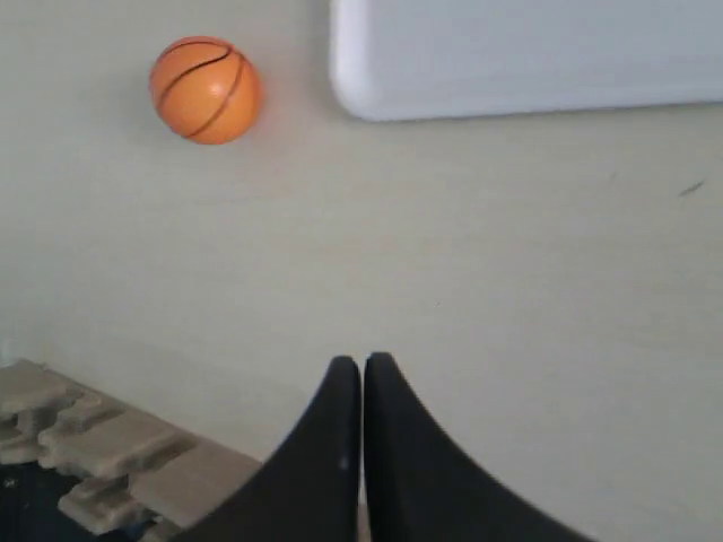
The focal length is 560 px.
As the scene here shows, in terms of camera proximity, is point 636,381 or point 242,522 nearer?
point 242,522

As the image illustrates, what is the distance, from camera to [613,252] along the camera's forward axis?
22.8 centimetres

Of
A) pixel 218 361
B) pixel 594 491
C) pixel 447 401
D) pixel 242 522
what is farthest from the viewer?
pixel 218 361

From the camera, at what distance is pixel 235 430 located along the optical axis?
0.365m

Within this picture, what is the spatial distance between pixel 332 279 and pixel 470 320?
0.085 m

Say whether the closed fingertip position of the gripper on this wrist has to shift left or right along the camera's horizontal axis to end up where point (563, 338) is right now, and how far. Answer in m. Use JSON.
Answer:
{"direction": "right", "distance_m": 0.086}

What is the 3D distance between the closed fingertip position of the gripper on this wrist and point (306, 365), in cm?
21.2

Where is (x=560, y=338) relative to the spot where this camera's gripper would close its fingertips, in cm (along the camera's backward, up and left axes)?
(-12.1, -0.5, -8.5)

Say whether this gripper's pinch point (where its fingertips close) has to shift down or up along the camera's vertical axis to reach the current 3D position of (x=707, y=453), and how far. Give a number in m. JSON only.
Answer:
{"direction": "down", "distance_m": 0.043}

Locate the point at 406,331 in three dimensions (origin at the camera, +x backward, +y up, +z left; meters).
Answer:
(-0.287, -0.042, -0.024)

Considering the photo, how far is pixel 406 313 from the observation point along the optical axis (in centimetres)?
28.6

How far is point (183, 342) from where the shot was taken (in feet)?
1.293

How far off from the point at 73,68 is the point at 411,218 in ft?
1.134

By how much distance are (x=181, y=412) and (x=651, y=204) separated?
32.8cm

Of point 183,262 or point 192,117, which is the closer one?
point 192,117

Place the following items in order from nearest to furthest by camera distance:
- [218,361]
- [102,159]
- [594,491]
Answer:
[594,491]
[218,361]
[102,159]

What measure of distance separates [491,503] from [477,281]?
201 millimetres

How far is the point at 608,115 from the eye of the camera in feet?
0.748

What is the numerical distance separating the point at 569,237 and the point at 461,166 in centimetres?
6.0

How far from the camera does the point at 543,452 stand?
247 mm

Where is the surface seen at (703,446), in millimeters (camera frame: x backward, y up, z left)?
(-212, -75, -129)

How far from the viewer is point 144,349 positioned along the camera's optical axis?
42.2cm

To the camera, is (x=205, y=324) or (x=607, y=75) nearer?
(x=607, y=75)

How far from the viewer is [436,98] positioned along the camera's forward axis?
270mm

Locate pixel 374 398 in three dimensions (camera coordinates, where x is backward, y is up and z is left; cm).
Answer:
(-9.6, -2.6, -0.2)

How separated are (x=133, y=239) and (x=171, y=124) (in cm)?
14.4

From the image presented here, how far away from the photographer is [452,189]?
26.9 cm
